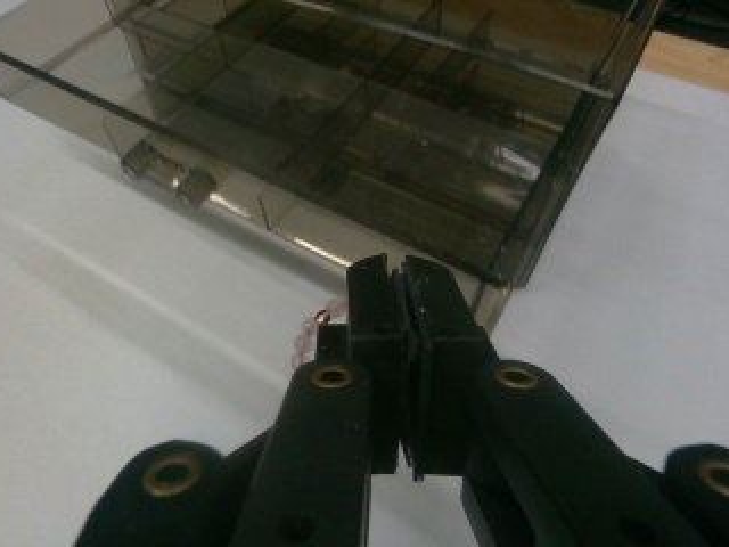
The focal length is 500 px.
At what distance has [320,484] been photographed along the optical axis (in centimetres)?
5.2

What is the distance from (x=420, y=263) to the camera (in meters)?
0.10

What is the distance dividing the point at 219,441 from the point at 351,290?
5.07 inches

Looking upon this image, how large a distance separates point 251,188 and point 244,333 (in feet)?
0.29

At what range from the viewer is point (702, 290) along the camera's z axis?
0.786 feet

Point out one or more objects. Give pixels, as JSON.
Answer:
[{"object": "box", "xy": [340, 137]}]

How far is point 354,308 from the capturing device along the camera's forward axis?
0.09 meters

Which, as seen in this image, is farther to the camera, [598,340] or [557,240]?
[557,240]

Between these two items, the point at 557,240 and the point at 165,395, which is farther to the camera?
the point at 557,240

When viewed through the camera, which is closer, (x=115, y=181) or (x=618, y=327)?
(x=618, y=327)

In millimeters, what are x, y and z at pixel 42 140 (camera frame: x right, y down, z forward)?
(-197, -81, 293)

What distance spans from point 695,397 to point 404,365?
187mm

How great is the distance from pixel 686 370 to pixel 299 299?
0.17 metres

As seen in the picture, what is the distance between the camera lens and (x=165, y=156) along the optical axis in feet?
0.53

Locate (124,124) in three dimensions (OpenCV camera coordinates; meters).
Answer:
(-0.081, -0.050, 0.163)

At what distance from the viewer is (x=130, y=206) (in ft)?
0.86

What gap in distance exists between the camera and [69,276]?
23.5 cm

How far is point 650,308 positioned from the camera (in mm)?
233
